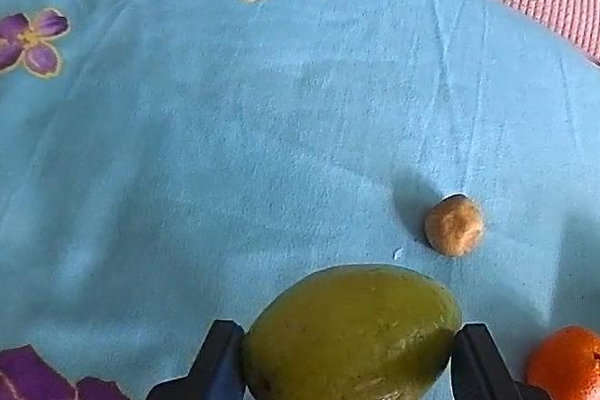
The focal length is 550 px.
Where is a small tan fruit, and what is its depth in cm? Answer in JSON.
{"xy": [456, 222], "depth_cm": 22.0}
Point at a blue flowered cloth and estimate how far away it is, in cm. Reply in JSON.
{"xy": [35, 117], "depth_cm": 19.3}
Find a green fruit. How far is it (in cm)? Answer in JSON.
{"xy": [340, 357], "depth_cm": 10.5}
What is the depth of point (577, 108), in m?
0.315
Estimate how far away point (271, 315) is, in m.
0.114
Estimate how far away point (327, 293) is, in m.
0.114
